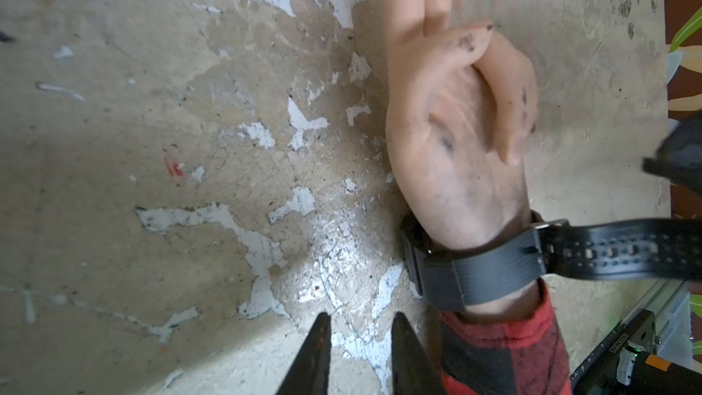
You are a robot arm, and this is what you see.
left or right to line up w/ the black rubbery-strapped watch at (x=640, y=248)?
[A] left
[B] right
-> [B] right
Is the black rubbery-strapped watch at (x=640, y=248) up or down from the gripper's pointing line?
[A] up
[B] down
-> [A] up
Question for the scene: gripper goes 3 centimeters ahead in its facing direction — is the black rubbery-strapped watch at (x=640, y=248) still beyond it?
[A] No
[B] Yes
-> [A] No
